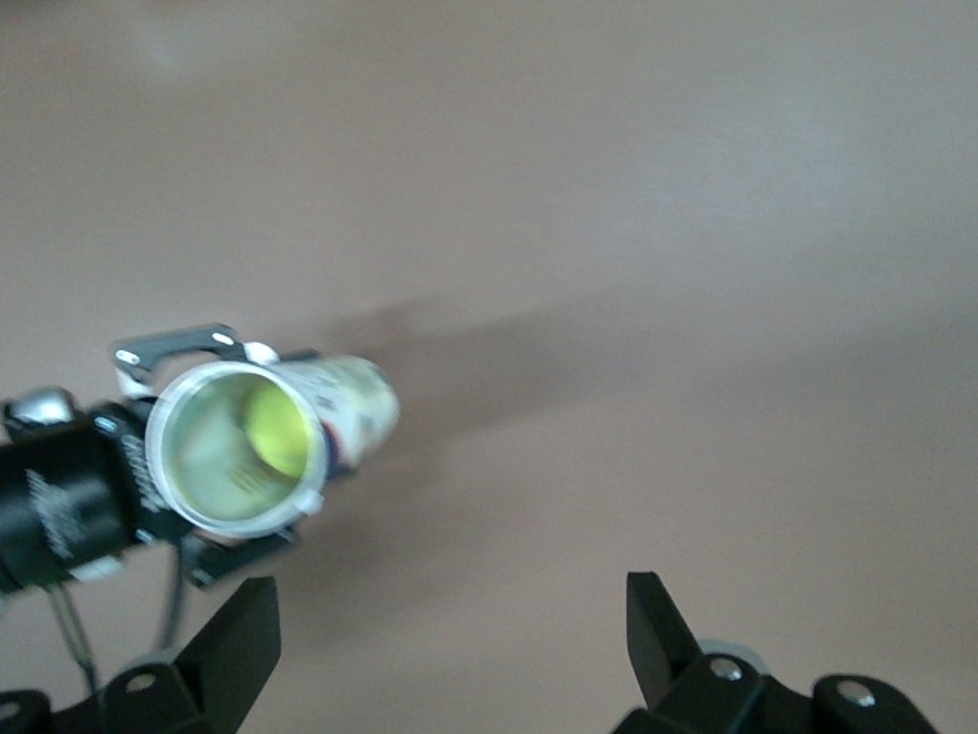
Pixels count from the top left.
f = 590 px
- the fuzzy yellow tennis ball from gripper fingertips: 7.0 inches
